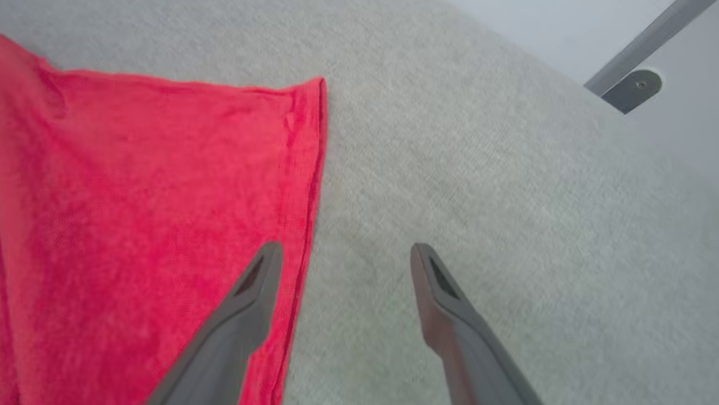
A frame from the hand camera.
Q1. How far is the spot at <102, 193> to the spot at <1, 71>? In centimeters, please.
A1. Around 10.4 centimeters, point to point.

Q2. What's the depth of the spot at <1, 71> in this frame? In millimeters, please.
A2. Around 180 millimeters.

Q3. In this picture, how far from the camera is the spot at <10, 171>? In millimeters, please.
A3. It's 166 millimeters away.

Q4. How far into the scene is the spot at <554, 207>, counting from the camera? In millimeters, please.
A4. That's 269 millimeters.

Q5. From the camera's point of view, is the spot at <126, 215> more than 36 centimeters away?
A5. no

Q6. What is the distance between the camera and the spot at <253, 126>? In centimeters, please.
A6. Looks like 22.6 centimeters.

